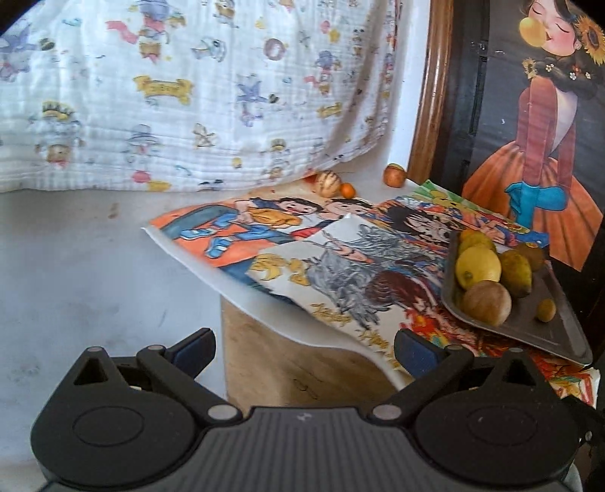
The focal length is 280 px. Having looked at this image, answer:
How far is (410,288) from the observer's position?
247 millimetres

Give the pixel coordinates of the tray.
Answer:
[563, 322]

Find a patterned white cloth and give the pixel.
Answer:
(182, 95)

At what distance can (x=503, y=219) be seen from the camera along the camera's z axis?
0.629 metres

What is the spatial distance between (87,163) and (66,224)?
73 millimetres

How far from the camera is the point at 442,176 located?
923 millimetres

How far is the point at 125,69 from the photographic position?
185 millimetres

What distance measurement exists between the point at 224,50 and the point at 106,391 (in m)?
0.351

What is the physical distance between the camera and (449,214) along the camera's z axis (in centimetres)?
53.0

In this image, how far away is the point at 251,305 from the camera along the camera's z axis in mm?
212

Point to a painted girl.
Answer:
[545, 133]

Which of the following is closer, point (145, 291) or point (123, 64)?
point (123, 64)

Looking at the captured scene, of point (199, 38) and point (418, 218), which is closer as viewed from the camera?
point (199, 38)

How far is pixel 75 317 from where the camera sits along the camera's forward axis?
26.4cm

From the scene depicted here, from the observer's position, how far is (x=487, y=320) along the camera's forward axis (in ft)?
0.683

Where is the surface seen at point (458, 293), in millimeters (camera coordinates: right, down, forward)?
(164, 34, 266)

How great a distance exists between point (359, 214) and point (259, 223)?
17.9 centimetres

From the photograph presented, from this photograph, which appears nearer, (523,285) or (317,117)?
(523,285)

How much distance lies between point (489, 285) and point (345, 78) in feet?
1.403

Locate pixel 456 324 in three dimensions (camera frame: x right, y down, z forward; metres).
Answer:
(0.137, 0.057, 0.223)
